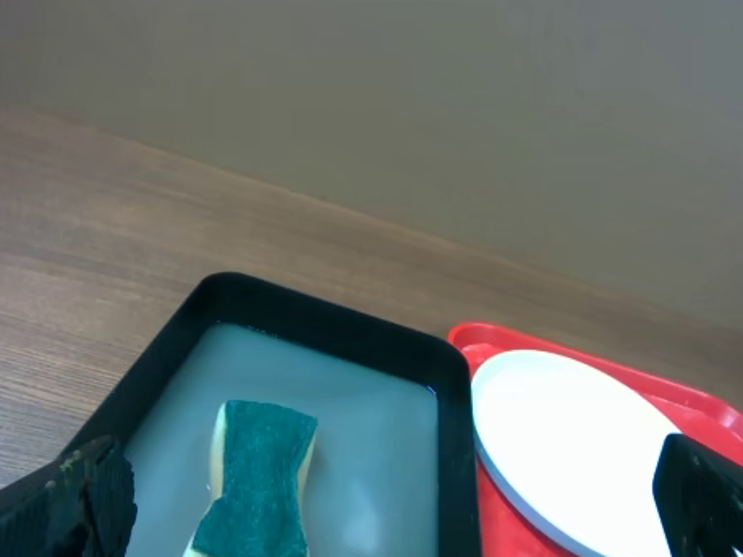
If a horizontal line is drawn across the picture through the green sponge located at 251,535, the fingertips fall above it.
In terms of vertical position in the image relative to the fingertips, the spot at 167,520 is further down.
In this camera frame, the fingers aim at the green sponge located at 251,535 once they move down.
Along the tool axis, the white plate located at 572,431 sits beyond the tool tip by 235mm.
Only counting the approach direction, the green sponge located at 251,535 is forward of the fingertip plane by 80mm.
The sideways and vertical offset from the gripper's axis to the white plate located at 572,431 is 135mm right and 207mm down.
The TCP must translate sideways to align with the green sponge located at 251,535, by 60mm left.
